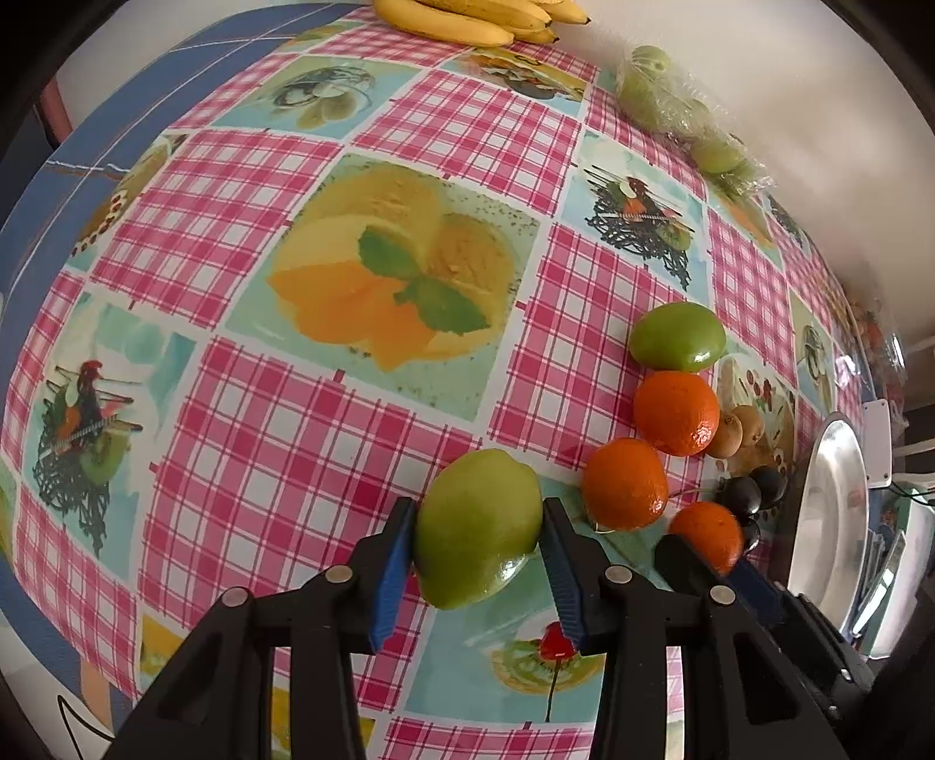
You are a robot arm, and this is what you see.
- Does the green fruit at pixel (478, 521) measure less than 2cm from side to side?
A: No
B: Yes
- A: No
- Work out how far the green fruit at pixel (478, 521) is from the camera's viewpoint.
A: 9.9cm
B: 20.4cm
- A: 9.9cm
